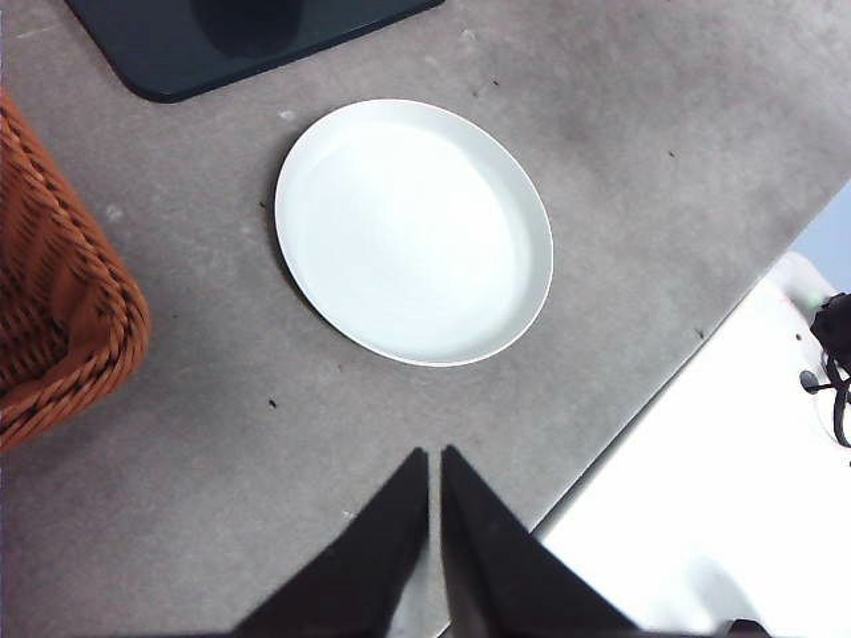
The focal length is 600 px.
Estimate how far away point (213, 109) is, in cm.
37.9
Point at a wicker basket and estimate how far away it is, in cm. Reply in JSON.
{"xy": [75, 322], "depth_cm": 28.6}
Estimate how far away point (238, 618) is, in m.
0.30
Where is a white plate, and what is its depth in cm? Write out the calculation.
Pixel: (415, 235)
Opposite edges: (310, 128), (518, 337)
Size in the image = √((518 − 310)² + (337 − 128)²) = 295 px
Real size ≈ 18.8 cm
Distance = focal length × real size / size in the image = 600 × 18.8 / 295 = 38.2 cm
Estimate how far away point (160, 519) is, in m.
0.30
